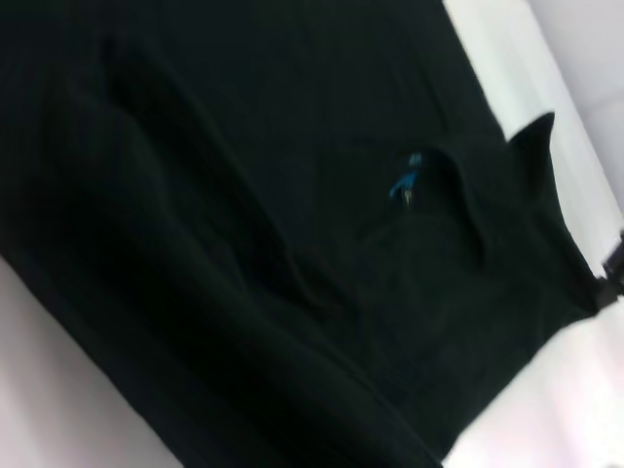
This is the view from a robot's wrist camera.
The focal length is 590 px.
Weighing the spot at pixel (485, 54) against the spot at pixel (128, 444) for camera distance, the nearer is the spot at pixel (128, 444).
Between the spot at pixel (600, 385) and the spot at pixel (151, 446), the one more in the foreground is the spot at pixel (151, 446).
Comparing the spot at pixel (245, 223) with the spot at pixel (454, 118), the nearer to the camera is the spot at pixel (245, 223).
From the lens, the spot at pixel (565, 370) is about 468 millimeters away.
